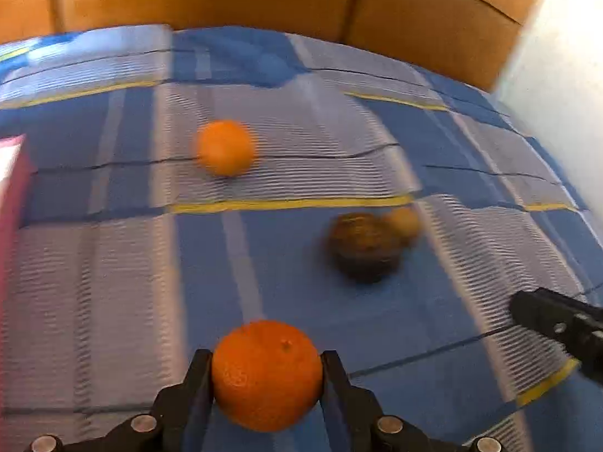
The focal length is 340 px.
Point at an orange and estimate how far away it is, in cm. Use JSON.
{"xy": [266, 364], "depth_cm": 9.9}
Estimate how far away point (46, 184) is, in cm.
18.0
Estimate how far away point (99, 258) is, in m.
0.158
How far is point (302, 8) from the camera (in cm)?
34.9
